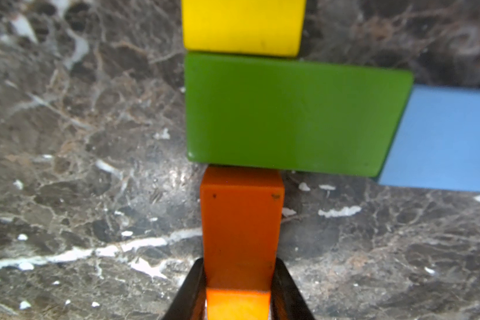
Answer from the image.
lateral move to align with the green block at (279,114) - 1.1 centimeters to the right
the light blue block at (454,149) horizontal offset from tool tip - 6.3 centimeters to the right
finger alignment to the long yellow block at (242,10) - 0.1 centimeters to the right; 9.5 centimeters up
fingertips to the orange block at (242,194) - 4.7 centimeters
the green block at (279,114) depth estimate - 5.5 centimeters
